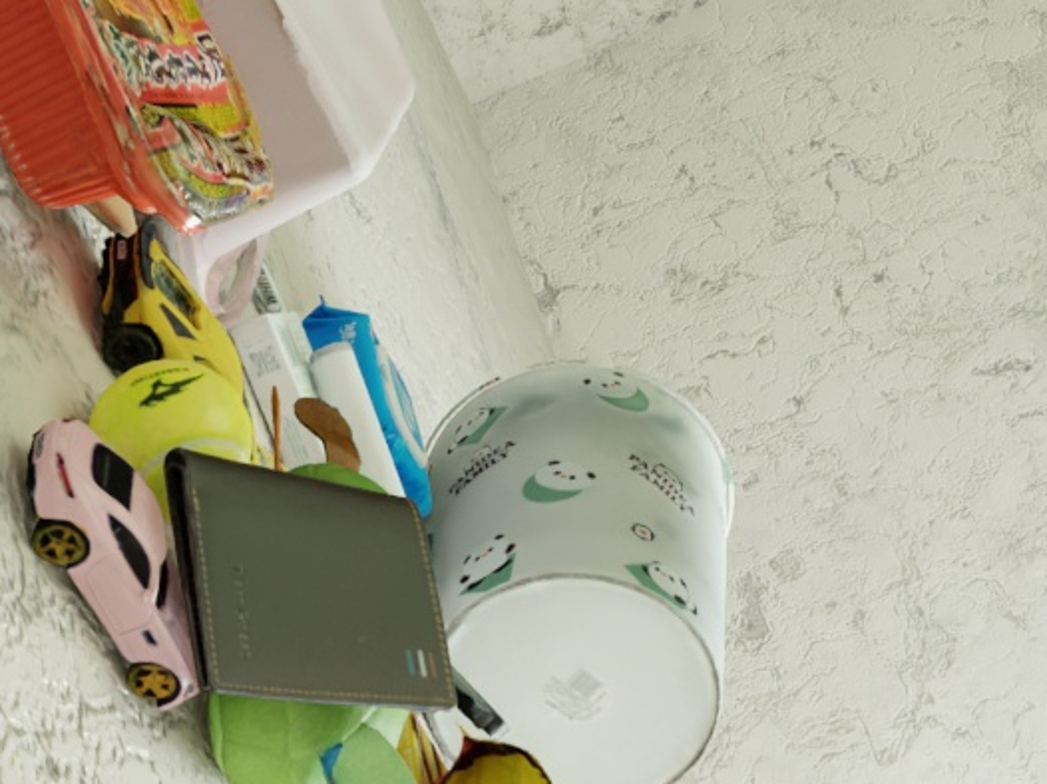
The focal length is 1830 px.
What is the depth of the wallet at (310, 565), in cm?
69.9
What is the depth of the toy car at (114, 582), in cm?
67.1
